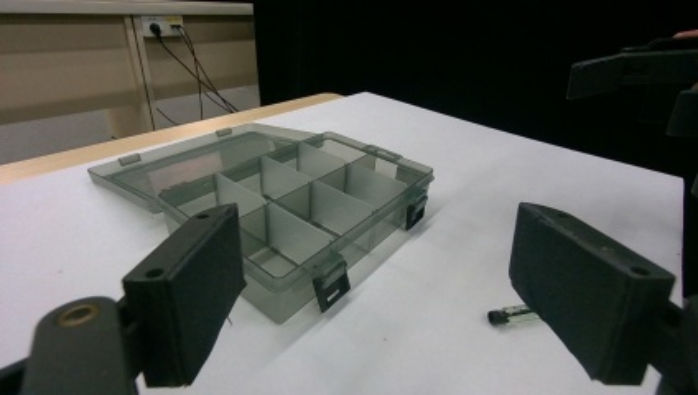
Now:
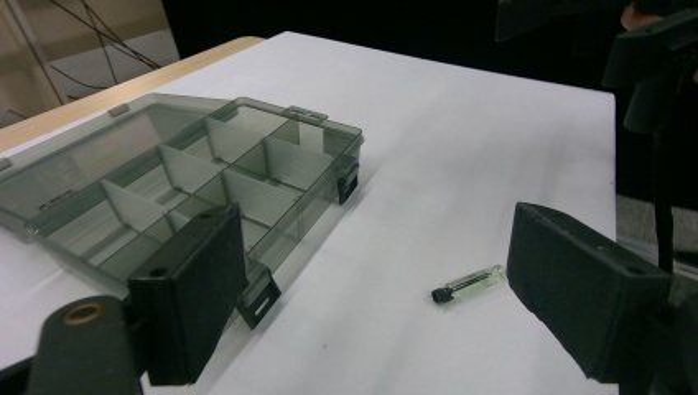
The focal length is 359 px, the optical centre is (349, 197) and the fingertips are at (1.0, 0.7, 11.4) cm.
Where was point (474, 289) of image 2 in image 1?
[529, 318]
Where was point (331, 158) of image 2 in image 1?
[405, 186]
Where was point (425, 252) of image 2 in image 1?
[483, 281]
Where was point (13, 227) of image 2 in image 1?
[140, 203]
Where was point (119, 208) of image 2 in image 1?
[223, 198]
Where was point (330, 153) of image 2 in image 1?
[404, 182]
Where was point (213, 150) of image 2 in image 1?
[300, 169]
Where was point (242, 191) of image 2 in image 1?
[325, 200]
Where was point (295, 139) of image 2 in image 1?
[371, 171]
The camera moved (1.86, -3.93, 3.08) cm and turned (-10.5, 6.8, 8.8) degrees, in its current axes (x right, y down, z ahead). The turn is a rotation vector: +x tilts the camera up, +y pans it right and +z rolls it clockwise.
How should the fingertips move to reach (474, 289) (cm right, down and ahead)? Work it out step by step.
Match in image 1: (529, 318)
Lens distortion: small
With the camera's turn undone = (529, 318) rotated by (10.5, -6.8, -8.8) degrees = (483, 221)
Parallax in y = 221 - 289 = -68 px
Pixels from centre = 221 - 197 = 24 px
Depth = (focal length * move down - pixels from centre * move ahead) / parallax = (359 * (-3.93) - 24 * 3.08) / (-68) = (-1410.87 - 73.92) / (-68) = -1484.79 / (-68) = 21.8 cm
Right of the camera = (x - centre x) * depth / focal length = (474 - 349) * 21.8 / 359 = 7.6 cm
Down from the camera = (y - centre y) * depth / focal length = (289 - 197) * 21.8 / 359 = 5.6 cm
Offset = (right, down, depth) - fingertips = (7.6, 5.6, 21.8) - (1.0, 0.7, 11.4) = (6.6, 4.9, 10.4) cm
Between the fingers? no
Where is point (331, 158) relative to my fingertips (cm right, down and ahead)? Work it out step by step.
Match in image 1: (405, 186)
Lens distortion: small
With the camera's turn undone = (405, 186) rotated by (10.5, -6.8, -8.8) degrees = (355, 114)
Parallax in y = 114 - 158 = -44 px
Pixels from centre = 114 - 197 = -83 px
Depth = (focal length * move down - pixels from centre * move ahead) / parallax = (359 * (-3.93) - (-83) * 3.08) / (-44) = (-1410.87 - (-255.64)) / (-44) = -1155.23 / (-44) = 26.3 cm
Right of the camera = (x - centre x) * depth / focal length = (331 - 349) * 26.3 / 359 = -1.3 cm
Down from the camera = (y - centre y) * depth / focal length = (158 - 197) * 26.3 / 359 = -2.9 cm
Offset = (right, down, depth) - fingertips = (-1.3, -2.9, 26.3) - (1.0, 0.7, 11.4) = (-2.3, -3.6, 14.9) cm
Between the fingers? no
